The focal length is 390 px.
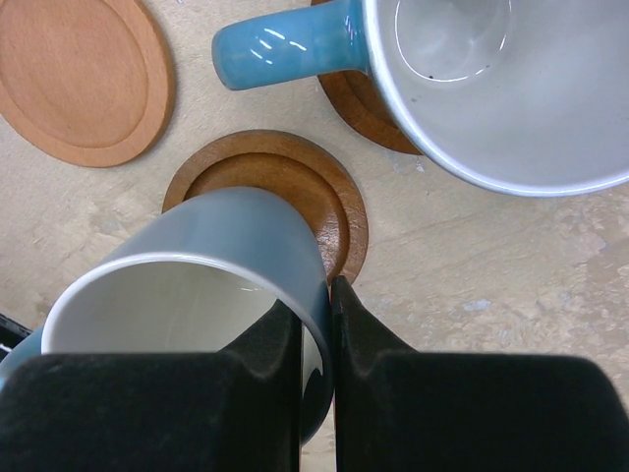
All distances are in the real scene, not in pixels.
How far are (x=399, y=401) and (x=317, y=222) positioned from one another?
172 millimetres

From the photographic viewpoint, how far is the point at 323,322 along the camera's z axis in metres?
0.107

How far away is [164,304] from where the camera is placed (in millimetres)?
155

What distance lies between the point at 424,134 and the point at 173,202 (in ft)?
0.504

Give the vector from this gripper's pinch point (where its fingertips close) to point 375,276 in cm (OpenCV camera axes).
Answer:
(3.3, 0.5, 7.6)

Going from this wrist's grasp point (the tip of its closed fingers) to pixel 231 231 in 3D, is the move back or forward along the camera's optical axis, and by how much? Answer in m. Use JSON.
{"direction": "back", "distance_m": 0.035}

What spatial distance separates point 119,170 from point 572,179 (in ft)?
0.660

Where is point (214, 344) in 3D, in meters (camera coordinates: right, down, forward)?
(-0.046, 0.045, 0.167)

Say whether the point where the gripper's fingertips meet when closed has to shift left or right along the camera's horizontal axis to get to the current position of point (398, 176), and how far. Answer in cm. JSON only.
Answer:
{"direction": "right", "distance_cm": 4.1}

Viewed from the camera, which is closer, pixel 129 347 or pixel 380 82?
pixel 380 82

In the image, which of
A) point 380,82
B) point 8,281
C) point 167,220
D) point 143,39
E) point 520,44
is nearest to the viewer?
point 380,82

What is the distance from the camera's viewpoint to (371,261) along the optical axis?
22.1 centimetres

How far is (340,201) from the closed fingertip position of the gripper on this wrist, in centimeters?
6.0

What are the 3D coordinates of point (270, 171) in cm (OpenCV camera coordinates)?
(-2.5, -3.4, 19.2)

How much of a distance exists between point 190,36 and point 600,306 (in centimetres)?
26.9

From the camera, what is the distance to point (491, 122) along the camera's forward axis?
128 millimetres

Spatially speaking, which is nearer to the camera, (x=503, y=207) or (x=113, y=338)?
(x=113, y=338)

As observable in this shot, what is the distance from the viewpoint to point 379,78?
76 mm

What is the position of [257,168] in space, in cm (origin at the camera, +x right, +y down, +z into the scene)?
(-3.1, -3.6, 19.1)

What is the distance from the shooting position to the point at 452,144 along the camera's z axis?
0.093m

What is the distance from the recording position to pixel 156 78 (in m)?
0.176

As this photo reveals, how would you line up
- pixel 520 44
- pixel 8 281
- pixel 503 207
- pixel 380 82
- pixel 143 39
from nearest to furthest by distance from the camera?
pixel 380 82 < pixel 520 44 < pixel 143 39 < pixel 503 207 < pixel 8 281

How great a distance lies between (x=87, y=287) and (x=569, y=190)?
0.121m

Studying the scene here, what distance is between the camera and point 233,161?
0.190m

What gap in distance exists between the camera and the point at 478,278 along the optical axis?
22.4 centimetres

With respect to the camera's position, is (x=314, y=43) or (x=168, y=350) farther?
(x=168, y=350)

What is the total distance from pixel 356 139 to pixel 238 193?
68 mm
